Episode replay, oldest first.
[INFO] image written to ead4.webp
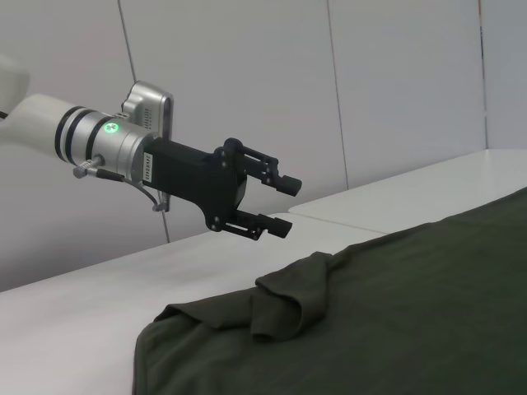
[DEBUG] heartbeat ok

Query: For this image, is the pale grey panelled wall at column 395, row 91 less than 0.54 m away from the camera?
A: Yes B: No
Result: B
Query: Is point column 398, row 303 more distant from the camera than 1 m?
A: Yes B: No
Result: B
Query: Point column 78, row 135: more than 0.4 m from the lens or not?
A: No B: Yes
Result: B
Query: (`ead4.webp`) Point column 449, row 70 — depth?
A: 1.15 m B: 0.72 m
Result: A
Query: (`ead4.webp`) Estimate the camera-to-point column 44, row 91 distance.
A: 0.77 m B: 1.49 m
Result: A
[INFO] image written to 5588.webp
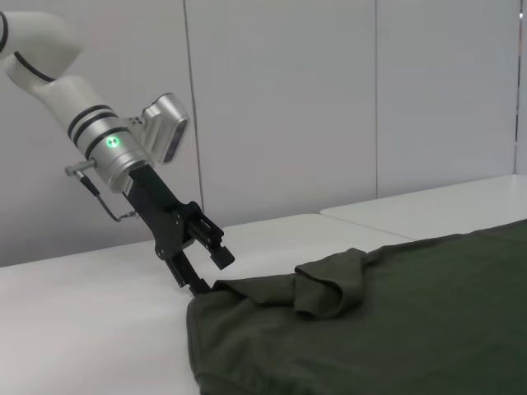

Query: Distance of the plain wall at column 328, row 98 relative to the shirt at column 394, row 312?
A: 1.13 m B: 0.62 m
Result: B
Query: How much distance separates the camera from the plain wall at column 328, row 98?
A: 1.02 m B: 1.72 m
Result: A
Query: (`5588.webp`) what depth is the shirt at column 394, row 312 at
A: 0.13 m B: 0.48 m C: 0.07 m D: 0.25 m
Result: B
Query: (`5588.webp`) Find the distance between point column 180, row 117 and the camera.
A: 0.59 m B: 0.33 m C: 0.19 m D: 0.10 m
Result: A
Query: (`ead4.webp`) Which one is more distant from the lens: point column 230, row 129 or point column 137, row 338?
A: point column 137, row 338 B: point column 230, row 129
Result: B
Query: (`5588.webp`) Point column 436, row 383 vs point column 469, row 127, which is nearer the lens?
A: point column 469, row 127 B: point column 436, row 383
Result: B
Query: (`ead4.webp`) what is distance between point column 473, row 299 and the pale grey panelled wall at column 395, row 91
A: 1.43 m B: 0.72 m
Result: B
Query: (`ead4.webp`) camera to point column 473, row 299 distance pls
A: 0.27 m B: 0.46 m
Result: B
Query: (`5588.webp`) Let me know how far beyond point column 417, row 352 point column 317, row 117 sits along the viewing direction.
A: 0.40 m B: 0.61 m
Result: B
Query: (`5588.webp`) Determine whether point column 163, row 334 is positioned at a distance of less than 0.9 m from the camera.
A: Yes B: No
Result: A
